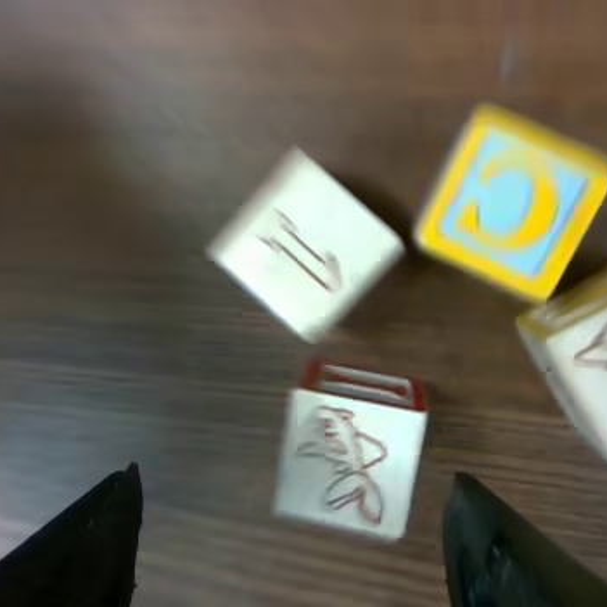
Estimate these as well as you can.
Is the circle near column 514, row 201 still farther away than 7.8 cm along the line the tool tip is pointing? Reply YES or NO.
NO
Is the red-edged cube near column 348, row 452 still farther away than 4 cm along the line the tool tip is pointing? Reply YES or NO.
NO
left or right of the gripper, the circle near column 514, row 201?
Right for the circle near column 514, row 201.
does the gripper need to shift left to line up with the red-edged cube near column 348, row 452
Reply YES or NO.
NO
